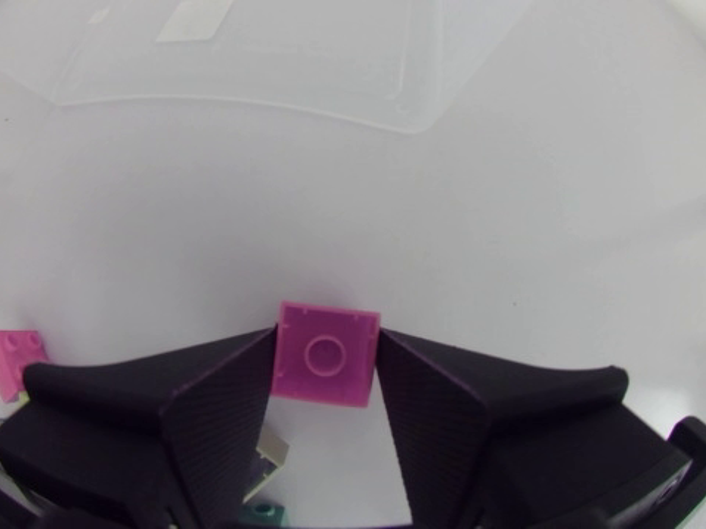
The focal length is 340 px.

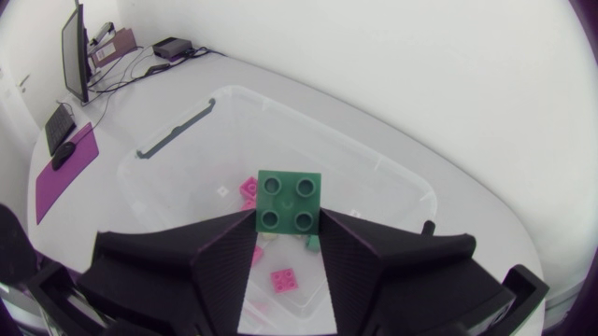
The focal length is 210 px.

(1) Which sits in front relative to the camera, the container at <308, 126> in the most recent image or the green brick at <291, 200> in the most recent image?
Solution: The green brick
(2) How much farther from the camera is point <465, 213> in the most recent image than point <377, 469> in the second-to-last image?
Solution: 0.208 m
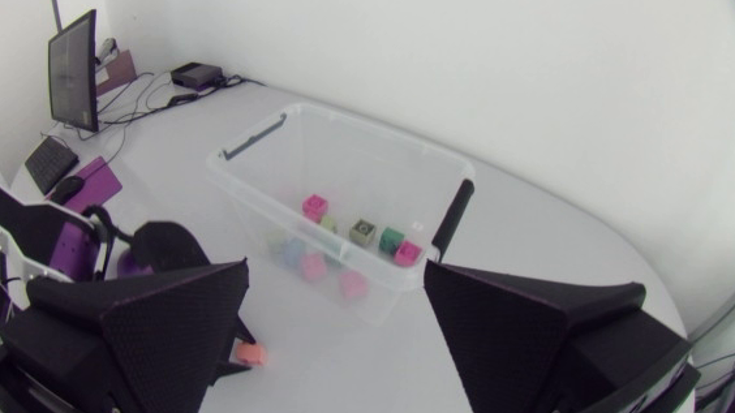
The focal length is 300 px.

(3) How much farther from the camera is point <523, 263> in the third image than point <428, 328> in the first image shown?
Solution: 0.326 m
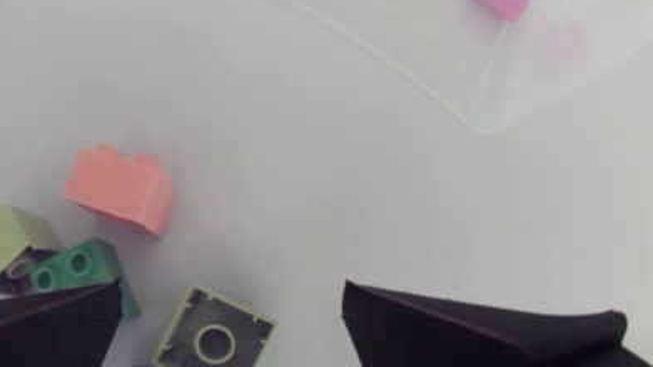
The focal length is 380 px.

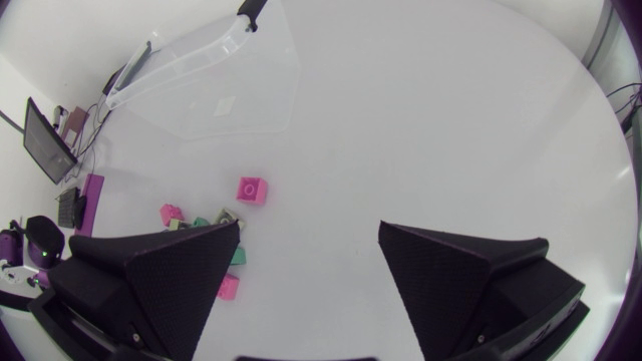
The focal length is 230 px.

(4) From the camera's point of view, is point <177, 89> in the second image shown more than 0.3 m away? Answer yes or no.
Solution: Yes
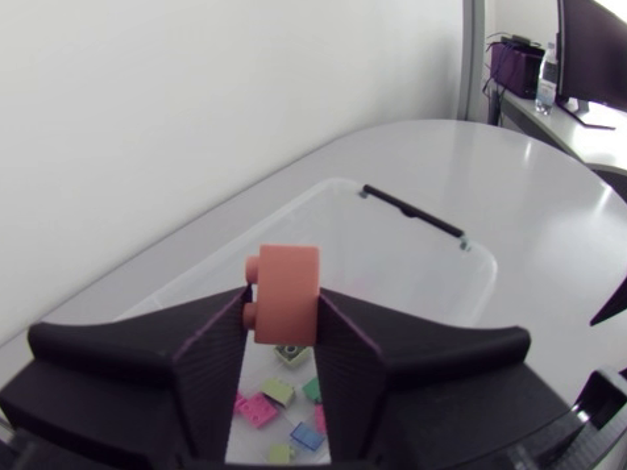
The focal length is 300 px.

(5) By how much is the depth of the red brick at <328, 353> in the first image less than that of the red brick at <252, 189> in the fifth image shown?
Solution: 0.153 m
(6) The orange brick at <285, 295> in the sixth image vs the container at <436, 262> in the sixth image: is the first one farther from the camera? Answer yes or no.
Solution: No
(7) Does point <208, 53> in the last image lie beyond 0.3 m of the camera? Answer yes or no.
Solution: Yes
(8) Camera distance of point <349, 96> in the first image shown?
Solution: 0.137 m
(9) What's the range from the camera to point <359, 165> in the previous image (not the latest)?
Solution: 0.269 m
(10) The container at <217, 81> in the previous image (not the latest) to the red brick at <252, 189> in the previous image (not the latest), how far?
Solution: 0.137 m
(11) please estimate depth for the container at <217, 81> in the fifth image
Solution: 0.210 m
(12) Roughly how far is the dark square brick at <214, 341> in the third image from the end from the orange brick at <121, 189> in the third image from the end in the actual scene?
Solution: 0.059 m
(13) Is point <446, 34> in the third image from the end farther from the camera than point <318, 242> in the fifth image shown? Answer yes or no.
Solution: No
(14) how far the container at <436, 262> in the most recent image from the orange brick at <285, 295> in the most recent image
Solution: 0.201 m
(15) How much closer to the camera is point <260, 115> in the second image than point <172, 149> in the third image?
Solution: 0.367 m
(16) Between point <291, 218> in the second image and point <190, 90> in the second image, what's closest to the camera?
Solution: Point <291, 218> in the second image
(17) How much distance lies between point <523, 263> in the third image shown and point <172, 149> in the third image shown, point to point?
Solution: 0.811 m
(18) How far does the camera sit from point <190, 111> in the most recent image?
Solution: 0.451 m
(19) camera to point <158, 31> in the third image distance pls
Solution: 1.056 m
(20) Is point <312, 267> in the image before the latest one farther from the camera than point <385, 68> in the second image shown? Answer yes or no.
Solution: No
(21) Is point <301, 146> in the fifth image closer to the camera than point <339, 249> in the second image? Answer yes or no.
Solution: No
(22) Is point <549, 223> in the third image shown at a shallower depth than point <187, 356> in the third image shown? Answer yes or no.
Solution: No
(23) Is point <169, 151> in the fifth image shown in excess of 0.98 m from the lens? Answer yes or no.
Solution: No
